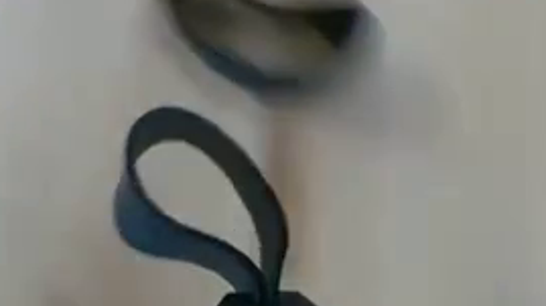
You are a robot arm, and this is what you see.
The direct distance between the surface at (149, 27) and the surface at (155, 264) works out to 6.8 cm.
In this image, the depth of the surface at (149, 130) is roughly 18.4 cm.
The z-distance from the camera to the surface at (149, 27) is 19.0 cm.
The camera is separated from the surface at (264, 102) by 19.4 cm.
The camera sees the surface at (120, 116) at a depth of 18.3 cm.
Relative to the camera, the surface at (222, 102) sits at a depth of 19.1 cm.
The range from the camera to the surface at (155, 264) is 17.8 cm.
